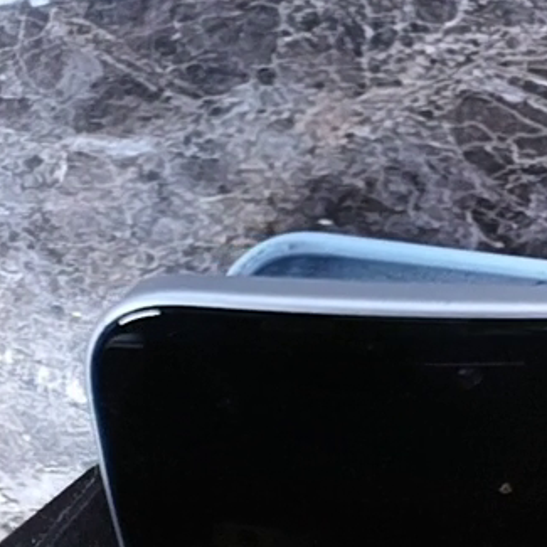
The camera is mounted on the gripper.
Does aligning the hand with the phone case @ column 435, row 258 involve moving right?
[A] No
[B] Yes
B
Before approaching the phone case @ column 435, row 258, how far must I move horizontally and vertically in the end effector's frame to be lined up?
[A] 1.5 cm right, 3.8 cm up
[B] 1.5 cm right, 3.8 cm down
A
